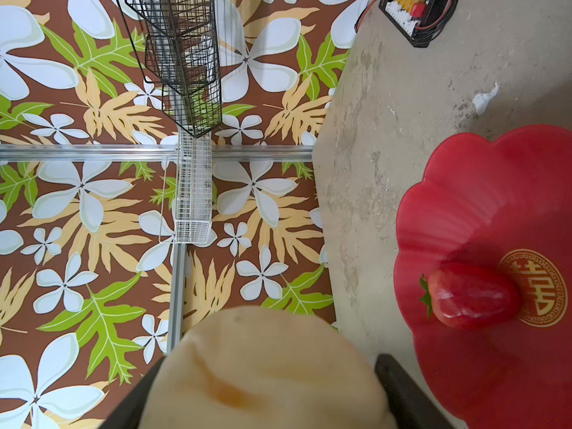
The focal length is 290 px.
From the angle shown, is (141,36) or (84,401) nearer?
(141,36)

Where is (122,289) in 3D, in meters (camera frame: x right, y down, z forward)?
(-0.423, 0.180, 0.732)

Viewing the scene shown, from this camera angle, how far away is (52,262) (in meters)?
0.73

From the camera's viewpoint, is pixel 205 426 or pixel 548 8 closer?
pixel 205 426

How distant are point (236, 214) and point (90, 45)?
51.1cm

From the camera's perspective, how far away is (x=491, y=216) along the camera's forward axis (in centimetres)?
29.4

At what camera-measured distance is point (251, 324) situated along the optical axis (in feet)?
0.27

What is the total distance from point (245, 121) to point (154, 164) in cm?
31.5

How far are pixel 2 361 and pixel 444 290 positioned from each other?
90.6cm

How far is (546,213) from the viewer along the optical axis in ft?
0.80

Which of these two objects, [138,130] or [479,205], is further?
[138,130]

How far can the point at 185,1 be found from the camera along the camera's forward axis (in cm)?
51.5

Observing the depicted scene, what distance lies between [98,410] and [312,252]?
621mm

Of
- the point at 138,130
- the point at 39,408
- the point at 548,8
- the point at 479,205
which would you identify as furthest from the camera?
the point at 138,130

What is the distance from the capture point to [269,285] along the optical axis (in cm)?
80.8

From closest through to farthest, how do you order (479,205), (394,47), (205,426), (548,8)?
(205,426), (548,8), (479,205), (394,47)

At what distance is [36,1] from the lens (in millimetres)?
487

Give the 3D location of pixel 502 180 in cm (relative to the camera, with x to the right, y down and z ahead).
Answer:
(18.6, -2.8, 26.1)

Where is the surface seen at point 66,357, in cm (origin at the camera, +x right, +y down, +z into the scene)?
(-51.4, 31.2, 66.0)

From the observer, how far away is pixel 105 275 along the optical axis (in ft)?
2.42

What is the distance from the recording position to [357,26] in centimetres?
56.9

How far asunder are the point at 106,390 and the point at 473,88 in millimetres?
850

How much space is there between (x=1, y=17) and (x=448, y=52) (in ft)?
2.46
